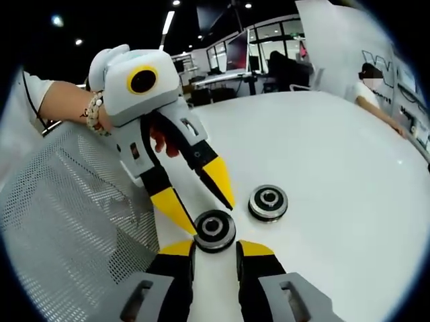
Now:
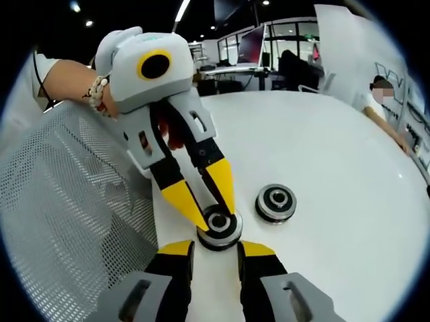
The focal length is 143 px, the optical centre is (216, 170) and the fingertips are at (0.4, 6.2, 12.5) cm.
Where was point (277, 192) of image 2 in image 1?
[267, 193]
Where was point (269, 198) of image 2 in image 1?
[259, 198]
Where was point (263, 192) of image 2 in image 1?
[254, 194]
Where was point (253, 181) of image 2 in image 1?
[245, 184]
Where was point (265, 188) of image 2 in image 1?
[255, 189]
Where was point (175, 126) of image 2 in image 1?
[169, 134]
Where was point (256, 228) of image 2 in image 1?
[250, 228]
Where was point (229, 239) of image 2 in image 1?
[223, 241]
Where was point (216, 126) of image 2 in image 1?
[208, 130]
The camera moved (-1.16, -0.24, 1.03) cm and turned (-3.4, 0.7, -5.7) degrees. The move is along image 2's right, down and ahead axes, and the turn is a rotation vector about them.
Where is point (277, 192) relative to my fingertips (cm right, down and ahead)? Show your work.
In image 1: (267, 193)
Lens distortion: too large to triangulate
Estimated depth ~ 13.7 cm
Right of the camera ~ 6.3 cm
Down from the camera ~ 2.3 cm
Offset = (right, down, depth) - fingertips = (6.3, 2.3, 13.7) - (0.4, 6.2, 12.5) = (5.9, -3.9, 1.2) cm
Between the fingers? no
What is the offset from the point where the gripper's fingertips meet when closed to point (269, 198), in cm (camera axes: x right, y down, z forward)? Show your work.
In image 1: (259, 198)
Lens distortion: too large to triangulate
Estimated depth ~ 13.5 cm
Right of the camera ~ 5.3 cm
Down from the camera ~ 2.8 cm
Offset = (right, down, depth) - fingertips = (5.3, 2.8, 13.5) - (0.4, 6.2, 12.5) = (4.9, -3.4, 1.0) cm
Between the fingers? no
